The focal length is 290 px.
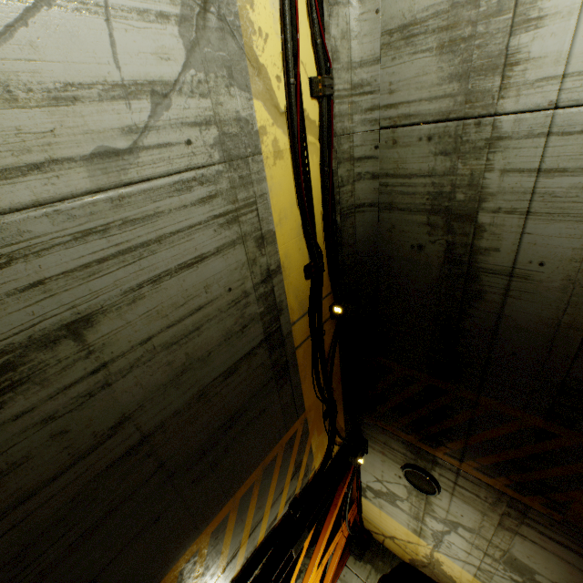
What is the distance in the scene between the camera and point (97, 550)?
8.32 feet

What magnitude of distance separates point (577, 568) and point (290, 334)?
6.53 m

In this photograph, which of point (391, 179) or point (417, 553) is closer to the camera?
point (391, 179)

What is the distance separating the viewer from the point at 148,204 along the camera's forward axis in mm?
2207

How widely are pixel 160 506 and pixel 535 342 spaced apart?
4810 mm

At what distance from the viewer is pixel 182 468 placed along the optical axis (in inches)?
121

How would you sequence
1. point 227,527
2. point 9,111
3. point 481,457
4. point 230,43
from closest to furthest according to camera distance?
point 9,111 → point 230,43 → point 227,527 → point 481,457

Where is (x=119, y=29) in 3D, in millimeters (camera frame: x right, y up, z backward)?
(-1084, 1653, -1840)

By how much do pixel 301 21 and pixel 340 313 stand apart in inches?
146

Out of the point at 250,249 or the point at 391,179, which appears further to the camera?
the point at 391,179

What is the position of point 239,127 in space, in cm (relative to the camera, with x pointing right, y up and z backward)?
(-48, 149, -266)

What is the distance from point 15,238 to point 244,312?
1971mm

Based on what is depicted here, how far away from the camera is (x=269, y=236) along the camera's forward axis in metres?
3.27

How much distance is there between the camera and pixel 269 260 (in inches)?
132

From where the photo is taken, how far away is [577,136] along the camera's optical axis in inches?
107

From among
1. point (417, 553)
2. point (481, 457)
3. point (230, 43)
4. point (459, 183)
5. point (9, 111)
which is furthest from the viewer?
point (417, 553)

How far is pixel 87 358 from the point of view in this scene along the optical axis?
6.99ft

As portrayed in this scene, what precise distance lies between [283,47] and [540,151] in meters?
2.74

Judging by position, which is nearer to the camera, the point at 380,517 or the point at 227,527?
the point at 227,527

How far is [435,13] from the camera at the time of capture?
295 cm

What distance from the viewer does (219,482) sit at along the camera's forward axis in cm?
358

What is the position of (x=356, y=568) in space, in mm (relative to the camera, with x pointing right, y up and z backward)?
(2034, -8661, -9102)

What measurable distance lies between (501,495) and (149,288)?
6.91 meters
